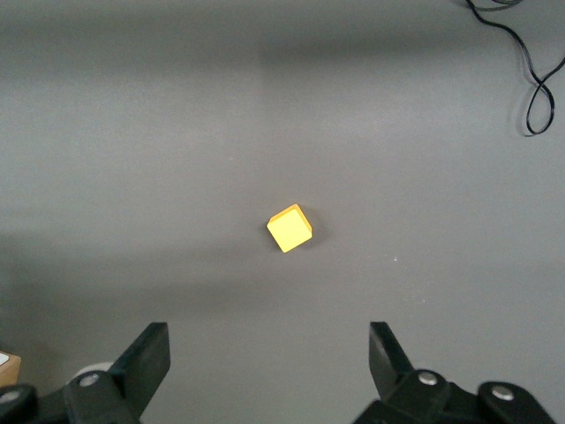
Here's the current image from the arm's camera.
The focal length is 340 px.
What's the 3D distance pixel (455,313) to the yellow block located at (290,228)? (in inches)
My estimate is 12.6 inches.
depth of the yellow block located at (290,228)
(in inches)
About 20.2 inches.
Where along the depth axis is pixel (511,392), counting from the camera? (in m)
It's about 0.095 metres away.
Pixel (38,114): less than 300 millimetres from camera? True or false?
False
